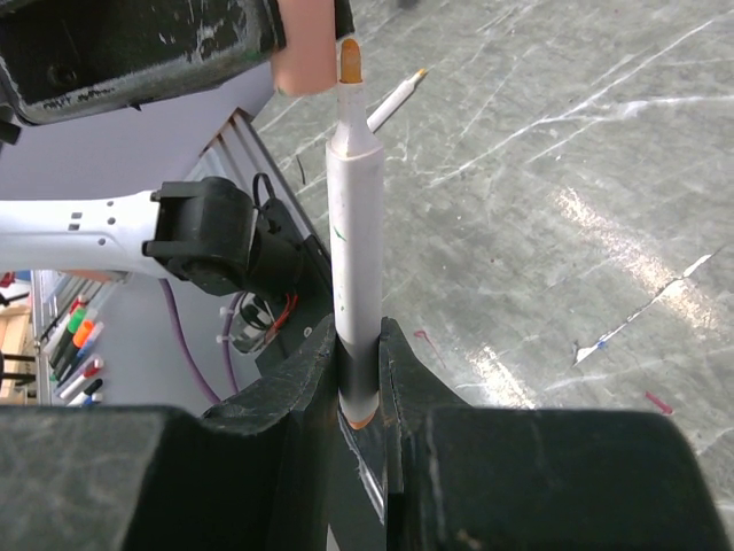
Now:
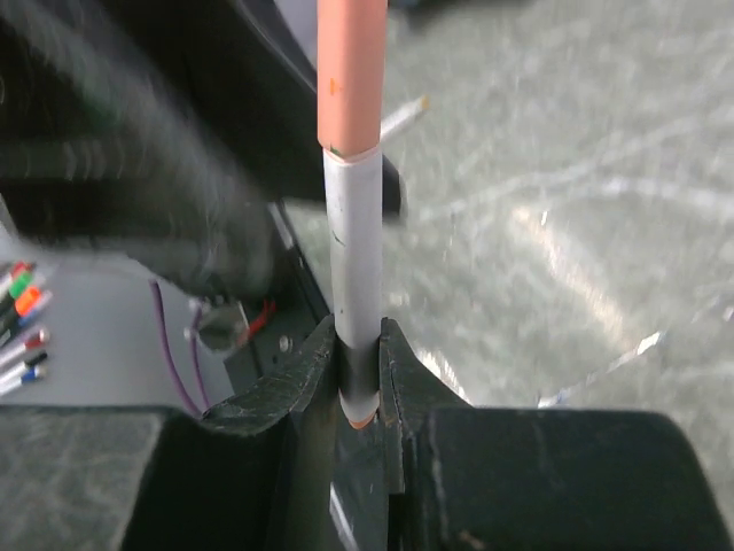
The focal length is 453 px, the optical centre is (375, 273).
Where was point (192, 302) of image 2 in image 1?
[222, 310]
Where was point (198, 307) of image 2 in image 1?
[229, 313]
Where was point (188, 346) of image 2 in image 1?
[221, 349]
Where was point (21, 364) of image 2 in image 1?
[81, 393]
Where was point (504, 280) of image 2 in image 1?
[523, 230]
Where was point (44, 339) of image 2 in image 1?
[98, 366]
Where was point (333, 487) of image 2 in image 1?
[370, 472]
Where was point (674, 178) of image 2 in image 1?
[698, 87]
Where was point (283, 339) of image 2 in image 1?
[307, 329]
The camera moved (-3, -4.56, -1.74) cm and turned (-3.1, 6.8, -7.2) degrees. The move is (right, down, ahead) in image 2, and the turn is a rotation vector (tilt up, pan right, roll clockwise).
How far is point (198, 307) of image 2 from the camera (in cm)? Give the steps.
In image 1: (229, 313)
Lens distortion: small
Without the rotation = (229, 313) rotated by (3.1, -6.8, 7.2) degrees = (165, 267)
Parallax in y = 267 − 307 = -40 px
Pixels from centre = 267 − 273 = -6 px
Depth = (focal length × move down − pixels from centre × move ahead) ÷ parallax = (453 × (-4.56) − (-6) × (-1.74)) ÷ (-40) = (-2065.68 − 10.44) ÷ (-40) = -2076.12 ÷ (-40) = 51.9 cm
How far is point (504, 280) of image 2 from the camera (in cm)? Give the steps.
In image 1: (523, 230)
Lens distortion: small
Without the rotation = (523, 230) rotated by (3.1, -6.8, 7.2) degrees = (472, 222)
Parallax in y = 222 − 280 = -58 px
Pixels from centre = 222 − 273 = -51 px
Depth = (focal length × move down − pixels from centre × move ahead) ÷ parallax = (453 × (-4.56) − (-51) × (-1.74)) ÷ (-58) = (-2065.68 − 88.74) ÷ (-58) = -2154.42 ÷ (-58) = 37.1 cm
